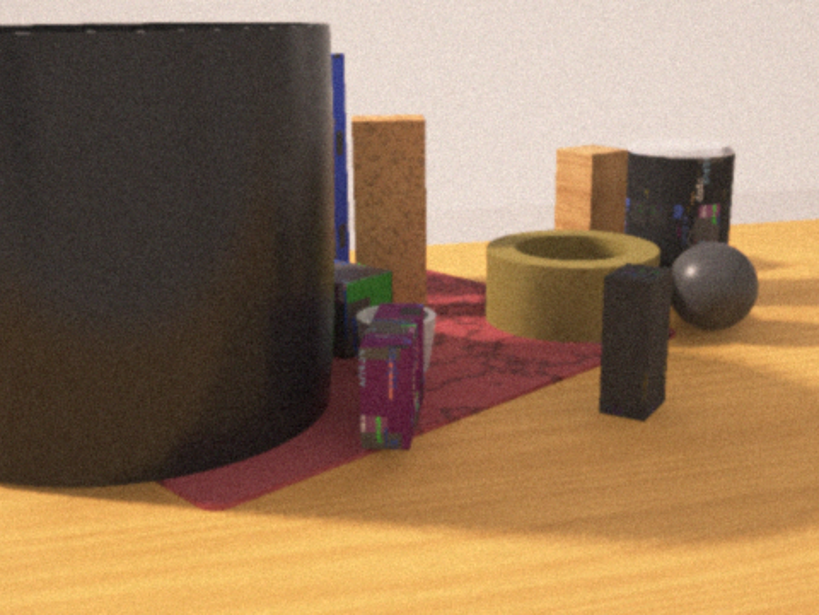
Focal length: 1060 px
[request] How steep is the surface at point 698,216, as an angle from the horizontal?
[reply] 90°.
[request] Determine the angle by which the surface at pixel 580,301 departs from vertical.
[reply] 0°.
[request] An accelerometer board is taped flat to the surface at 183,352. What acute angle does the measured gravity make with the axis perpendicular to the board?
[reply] 88°.
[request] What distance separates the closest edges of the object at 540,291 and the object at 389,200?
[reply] 40 mm.
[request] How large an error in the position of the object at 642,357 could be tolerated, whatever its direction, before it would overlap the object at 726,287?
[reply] 106 mm.
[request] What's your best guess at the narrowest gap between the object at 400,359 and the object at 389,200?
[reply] 149 mm.
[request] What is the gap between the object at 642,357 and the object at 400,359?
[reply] 93 mm.
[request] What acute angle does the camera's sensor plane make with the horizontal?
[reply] 74°.
